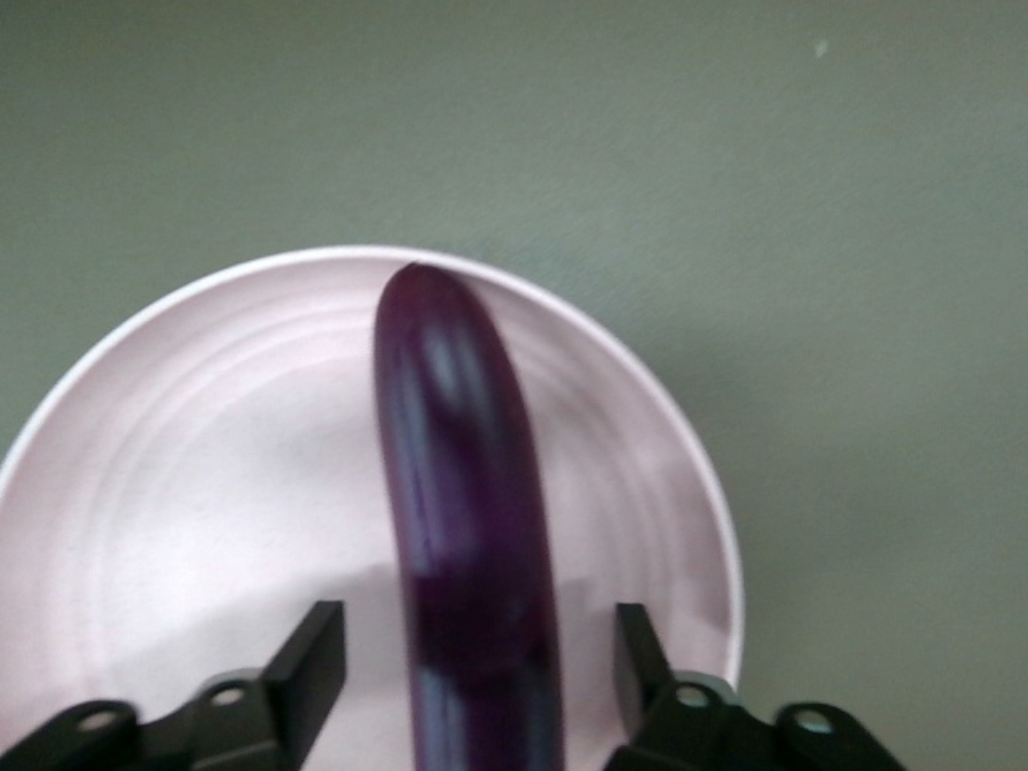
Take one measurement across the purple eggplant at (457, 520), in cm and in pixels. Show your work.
True size ≈ 3.6 cm
Endpoints: (394, 528), (542, 511)
Apparent size = √((542 - 394)² + (528 - 511)²) = 149 px
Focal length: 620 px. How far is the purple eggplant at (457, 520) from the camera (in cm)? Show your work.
Depth = focal length × true size / apparent size = 620 × 3.6 / 149 = 15.0 cm
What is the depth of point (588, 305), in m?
0.186
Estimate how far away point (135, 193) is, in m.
0.178
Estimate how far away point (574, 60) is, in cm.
18.3
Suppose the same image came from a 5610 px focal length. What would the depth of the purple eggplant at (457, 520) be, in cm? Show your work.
Depth = focal length × true size / apparent size = 5610 × 3.6 / 149 = 135.5 cm
